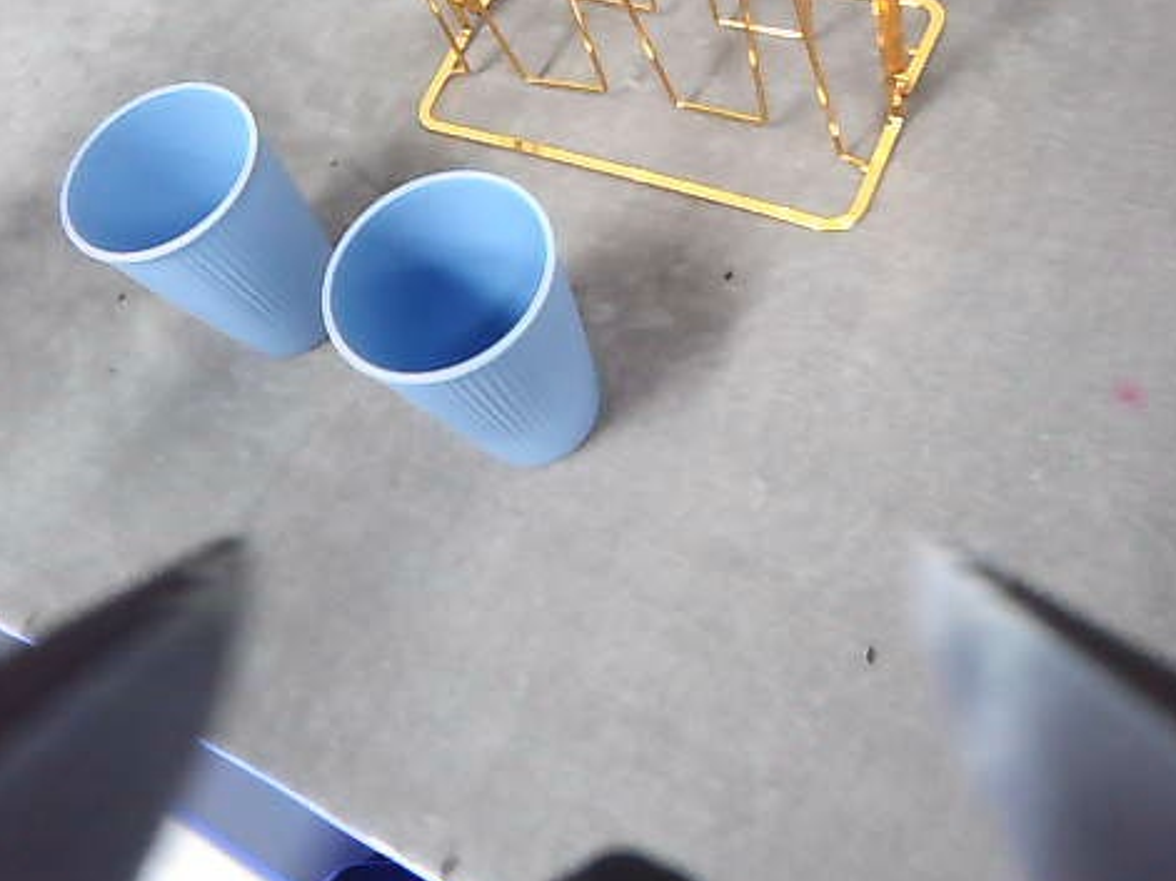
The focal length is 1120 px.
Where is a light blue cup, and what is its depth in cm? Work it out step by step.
Position in the image: (181, 200)
Edges: (168, 301), (261, 141)
Size in the image = √((261 − 168)² + (301 − 141)²) = 185 px
Actual size ≈ 7.4 cm
Distance from the camera = focal length × actual size ÷ size in the image = 1120 × 7.4 ÷ 185 = 44.8 cm
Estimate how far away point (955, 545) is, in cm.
39.7
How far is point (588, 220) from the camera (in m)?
0.501
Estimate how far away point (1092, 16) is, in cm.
48.1
